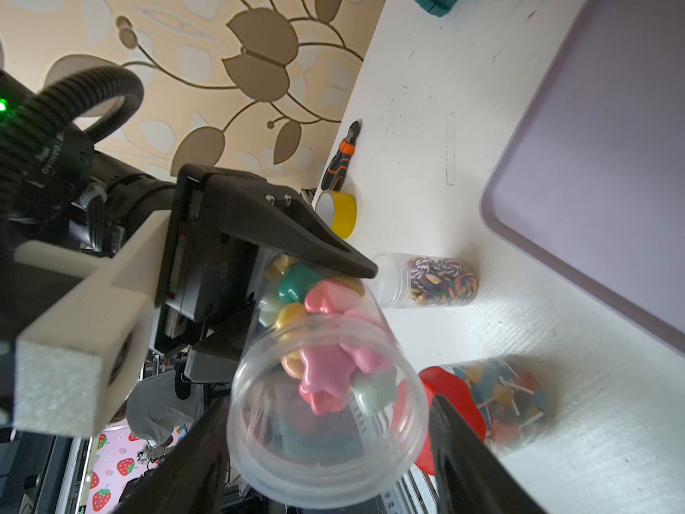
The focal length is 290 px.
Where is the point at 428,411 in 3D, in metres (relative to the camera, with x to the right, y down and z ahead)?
(0.027, 0.046, 0.095)

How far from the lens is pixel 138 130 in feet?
1.842

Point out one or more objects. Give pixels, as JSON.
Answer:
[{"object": "jar", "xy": [327, 485]}]

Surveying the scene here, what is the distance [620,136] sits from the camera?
0.236 metres

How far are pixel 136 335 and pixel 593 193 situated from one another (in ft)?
1.053

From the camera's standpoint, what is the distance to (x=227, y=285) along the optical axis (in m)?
0.159

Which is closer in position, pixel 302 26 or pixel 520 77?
pixel 520 77

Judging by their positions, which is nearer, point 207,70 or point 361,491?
point 361,491

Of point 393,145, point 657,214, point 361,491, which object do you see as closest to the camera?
point 361,491

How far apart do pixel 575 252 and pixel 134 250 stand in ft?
1.032

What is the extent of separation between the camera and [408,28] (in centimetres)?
45.1

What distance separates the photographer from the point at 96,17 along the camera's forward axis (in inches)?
17.36

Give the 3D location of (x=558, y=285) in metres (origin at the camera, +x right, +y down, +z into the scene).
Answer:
(0.188, 0.023, 0.270)

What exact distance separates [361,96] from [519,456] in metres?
0.557

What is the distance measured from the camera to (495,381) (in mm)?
252

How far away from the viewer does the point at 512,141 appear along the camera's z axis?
0.991 ft

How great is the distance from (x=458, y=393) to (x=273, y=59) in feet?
2.054

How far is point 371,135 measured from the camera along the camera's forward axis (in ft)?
1.710
